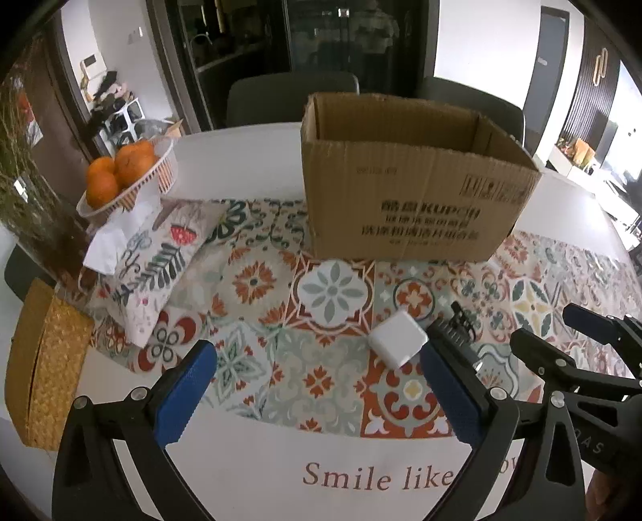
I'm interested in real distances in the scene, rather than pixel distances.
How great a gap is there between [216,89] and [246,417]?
7.336ft

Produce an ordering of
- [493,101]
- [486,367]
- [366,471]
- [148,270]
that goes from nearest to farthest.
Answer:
[366,471] → [486,367] → [148,270] → [493,101]

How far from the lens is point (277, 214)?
34.4 cm

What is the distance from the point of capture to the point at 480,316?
0.24 m

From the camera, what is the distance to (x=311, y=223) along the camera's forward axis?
237 mm

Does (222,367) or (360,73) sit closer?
(222,367)

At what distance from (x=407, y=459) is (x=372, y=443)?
40 millimetres

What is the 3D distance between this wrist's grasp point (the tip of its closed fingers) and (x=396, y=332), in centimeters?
11.1

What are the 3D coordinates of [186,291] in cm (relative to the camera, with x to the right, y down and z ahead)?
(-16.9, 2.4, 28.4)

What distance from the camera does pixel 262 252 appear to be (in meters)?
0.31

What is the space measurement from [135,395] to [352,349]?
0.20 meters

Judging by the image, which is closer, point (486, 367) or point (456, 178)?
point (456, 178)

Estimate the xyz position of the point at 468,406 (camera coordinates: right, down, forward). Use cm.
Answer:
(5.1, 4.5, 6.3)

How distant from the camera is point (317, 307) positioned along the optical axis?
0.865ft

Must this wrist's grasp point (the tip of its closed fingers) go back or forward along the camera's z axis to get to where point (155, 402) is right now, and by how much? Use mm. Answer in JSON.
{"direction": "back", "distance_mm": 69}

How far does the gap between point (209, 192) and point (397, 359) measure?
388mm

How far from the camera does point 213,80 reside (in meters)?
1.41

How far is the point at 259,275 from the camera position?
0.29 meters

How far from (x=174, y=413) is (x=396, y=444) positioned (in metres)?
0.20

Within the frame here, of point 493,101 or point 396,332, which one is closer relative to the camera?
point 396,332

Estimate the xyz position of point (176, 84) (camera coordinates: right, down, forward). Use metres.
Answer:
(-0.907, -1.205, 1.028)

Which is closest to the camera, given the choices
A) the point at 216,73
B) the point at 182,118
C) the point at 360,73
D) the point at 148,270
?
the point at 148,270

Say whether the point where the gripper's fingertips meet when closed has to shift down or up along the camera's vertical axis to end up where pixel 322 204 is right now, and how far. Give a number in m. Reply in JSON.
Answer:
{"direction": "up", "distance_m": 0.095}

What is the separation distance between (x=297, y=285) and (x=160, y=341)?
185 mm

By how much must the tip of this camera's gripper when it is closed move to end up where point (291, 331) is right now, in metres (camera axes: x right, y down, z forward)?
(-0.028, 0.026, 0.120)

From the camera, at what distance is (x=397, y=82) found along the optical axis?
40.88 inches

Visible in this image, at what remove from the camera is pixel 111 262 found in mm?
221
